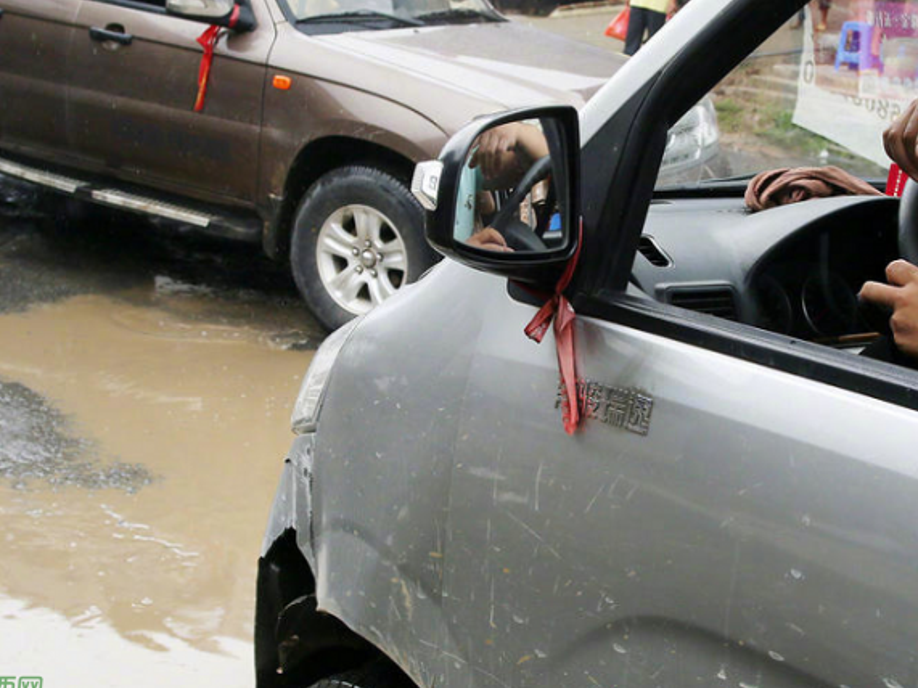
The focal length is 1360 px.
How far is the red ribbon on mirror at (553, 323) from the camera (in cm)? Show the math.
Opposite edges: (580, 221), (581, 419)
Actual size ≈ 27.0 cm
Size in pixels = √((581 - 580)² + (419 - 221)²) = 198 px
Depth = focal length · actual size / size in pixels = 1360 · 27.0 / 198 = 185.5 cm
